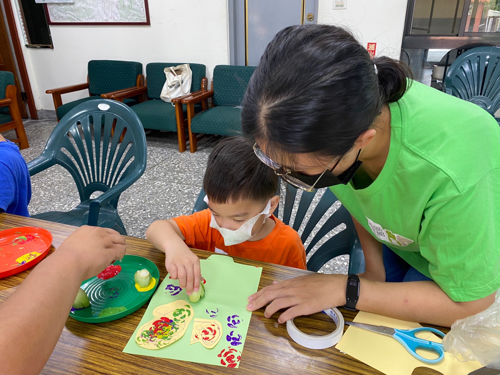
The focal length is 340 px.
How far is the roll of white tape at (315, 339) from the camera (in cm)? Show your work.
Opposite edges: (288, 334), (343, 319)
True span ≈ 10.6 cm
Apparent span = √((343 - 288)² + (334 - 319)²) = 57 px
Distance from the camera = focal length × true span / apparent span = 340 × 10.6 / 57 = 63.2 cm
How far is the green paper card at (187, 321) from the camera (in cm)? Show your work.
Opposite edges: (211, 254), (185, 361)
True span ≈ 22.2 cm
Apparent span = √((211 - 185)² + (361 - 254)²) = 110 px
Distance from the camera = focal length × true span / apparent span = 340 × 22.2 / 110 = 68.6 cm
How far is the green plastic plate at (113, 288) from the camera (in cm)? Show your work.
Opposite edges: (70, 317), (155, 265)
True span ≈ 22.1 cm
Apparent span = √((155 - 70)² + (317 - 265)²) = 100 px
Distance from the camera = focal length × true span / apparent span = 340 × 22.1 / 100 = 75.1 cm
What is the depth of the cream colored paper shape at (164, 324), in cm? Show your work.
Opposite edges: (184, 300), (147, 349)
True span ≈ 12.2 cm
Apparent span = √((184 - 147)² + (349 - 300)²) = 61 px
Distance from the camera = focal length × true span / apparent span = 340 × 12.2 / 61 = 68.0 cm
